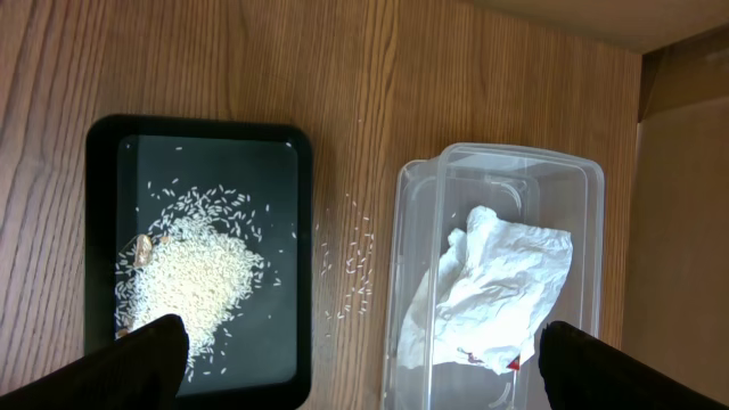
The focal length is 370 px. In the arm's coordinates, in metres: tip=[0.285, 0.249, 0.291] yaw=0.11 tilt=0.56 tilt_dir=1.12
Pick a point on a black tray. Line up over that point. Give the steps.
Black tray: pixel (252, 157)
Where the gripper would land: (271, 240)
Offset right in the image: about -0.020 m
Offset up in the image: about 0.085 m
Image right, in the arm's axes = (cos(yaw), sin(yaw)) = (cos(0.11), sin(0.11)) = (0.994, 0.110)
Image up, in the arm's axes = (-sin(yaw), cos(yaw)) = (-0.110, 0.994)
Move = offset right * image right + offset up * image up = -0.020 * (0.994, 0.110) + 0.085 * (-0.110, 0.994) = (-0.029, 0.082) m
Target = tip + move = (0.285, 0.249) + (-0.029, 0.082) = (0.256, 0.331) m
Length of the move = sqrt((-0.029)^2 + 0.082^2) = 0.087 m
Lined up already (within 0.02 m)? 0.087 >= 0.02, so no
